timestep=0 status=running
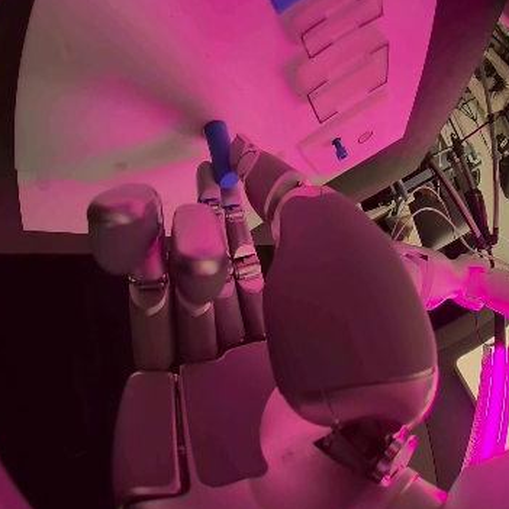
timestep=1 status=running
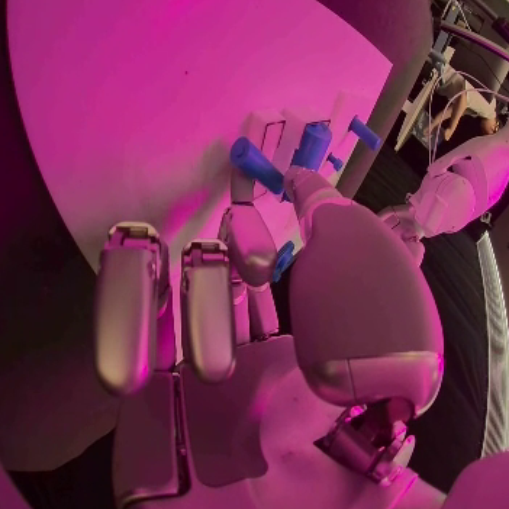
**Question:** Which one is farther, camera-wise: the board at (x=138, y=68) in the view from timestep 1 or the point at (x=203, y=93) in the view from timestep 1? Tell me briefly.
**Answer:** the point at (x=203, y=93) in the view from timestep 1

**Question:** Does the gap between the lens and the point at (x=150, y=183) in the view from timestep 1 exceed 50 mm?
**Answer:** Yes.

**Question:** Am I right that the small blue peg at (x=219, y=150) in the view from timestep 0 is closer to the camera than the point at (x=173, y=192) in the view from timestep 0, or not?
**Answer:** Yes.

